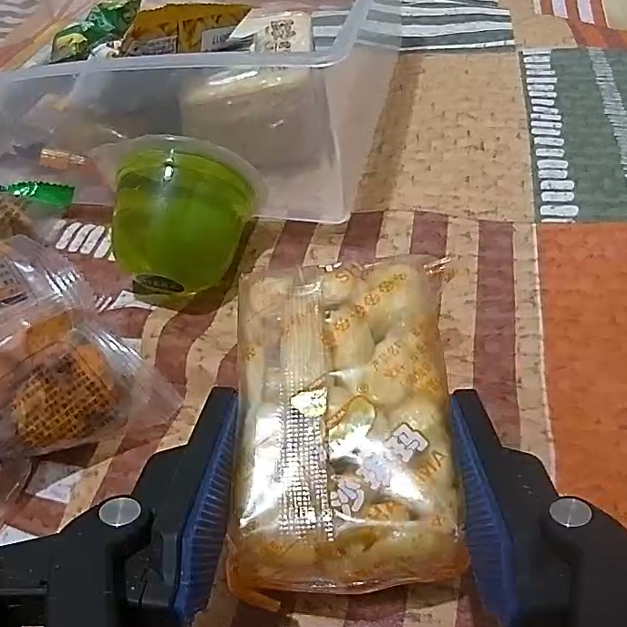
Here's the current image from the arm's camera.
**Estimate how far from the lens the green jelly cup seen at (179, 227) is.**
Its depth is about 17.3 centimeters.

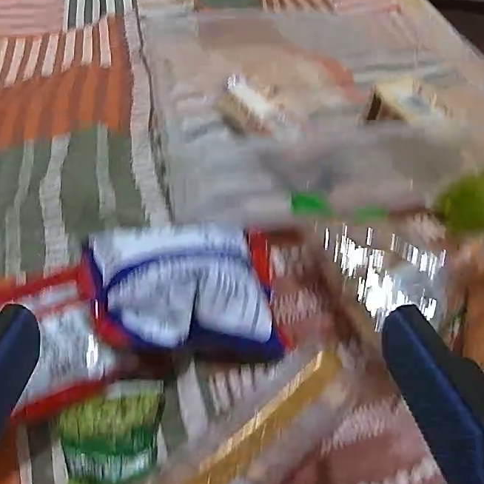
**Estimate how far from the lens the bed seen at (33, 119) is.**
Its depth is about 36.7 centimeters.

